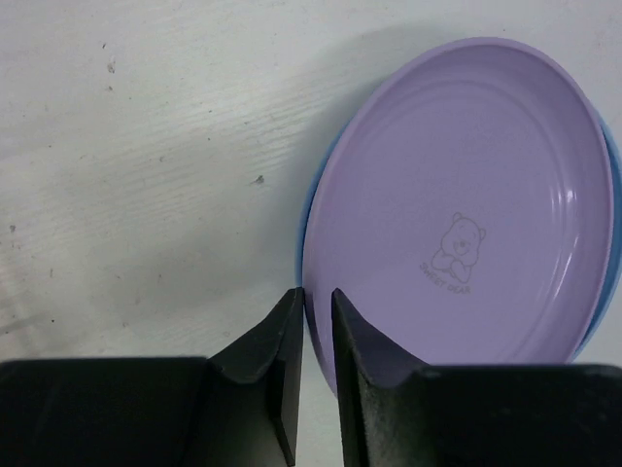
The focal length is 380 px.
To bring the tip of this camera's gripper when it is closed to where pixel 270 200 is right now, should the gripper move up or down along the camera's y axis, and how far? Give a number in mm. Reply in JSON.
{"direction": "up", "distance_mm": 38}

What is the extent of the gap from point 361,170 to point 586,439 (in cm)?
16.5

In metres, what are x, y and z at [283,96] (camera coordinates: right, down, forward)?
(-0.018, -0.071, 0.189)

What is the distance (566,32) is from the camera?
0.22 meters

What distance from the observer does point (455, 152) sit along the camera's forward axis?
20.1 centimetres

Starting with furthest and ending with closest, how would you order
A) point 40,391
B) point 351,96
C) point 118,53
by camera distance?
point 351,96 > point 118,53 > point 40,391

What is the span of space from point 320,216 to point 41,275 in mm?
134

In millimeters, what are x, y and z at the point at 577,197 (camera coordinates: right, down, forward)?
(150, -24, 219)

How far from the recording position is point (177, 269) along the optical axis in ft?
0.63

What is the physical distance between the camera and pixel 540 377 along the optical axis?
0.03m

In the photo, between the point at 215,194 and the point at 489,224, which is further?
the point at 489,224

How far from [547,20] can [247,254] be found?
216mm

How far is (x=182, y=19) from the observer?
17.2 cm

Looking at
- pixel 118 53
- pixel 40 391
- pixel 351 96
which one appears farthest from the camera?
pixel 351 96

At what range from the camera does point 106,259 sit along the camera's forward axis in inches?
7.21

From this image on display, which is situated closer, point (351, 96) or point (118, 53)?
point (118, 53)

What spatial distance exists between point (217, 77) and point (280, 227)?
7.9 cm

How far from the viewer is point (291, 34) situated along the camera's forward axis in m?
0.18

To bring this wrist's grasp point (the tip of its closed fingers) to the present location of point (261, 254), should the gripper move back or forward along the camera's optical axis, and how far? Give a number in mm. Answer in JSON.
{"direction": "forward", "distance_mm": 52}

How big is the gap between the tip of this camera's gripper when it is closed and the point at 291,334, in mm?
41

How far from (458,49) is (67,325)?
9.02 inches

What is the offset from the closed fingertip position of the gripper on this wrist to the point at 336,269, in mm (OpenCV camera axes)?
(10, -3, 39)

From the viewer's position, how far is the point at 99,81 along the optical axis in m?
0.17

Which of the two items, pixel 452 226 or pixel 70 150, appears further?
pixel 452 226

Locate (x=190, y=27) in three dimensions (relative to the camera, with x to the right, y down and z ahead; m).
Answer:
(-0.059, -0.097, 0.174)

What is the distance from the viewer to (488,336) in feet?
0.74
